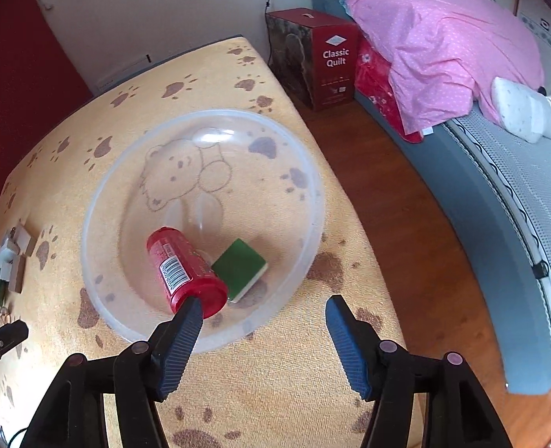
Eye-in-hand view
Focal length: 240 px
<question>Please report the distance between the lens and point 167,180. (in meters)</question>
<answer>0.236 meters</answer>
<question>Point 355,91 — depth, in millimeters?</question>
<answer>1218 millimeters</answer>
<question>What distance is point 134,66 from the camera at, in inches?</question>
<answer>43.7 inches</answer>
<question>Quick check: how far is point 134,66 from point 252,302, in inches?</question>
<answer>66.0 inches</answer>
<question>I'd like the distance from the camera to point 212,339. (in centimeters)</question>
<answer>13.7 centimeters</answer>
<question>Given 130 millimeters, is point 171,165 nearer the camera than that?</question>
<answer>no</answer>
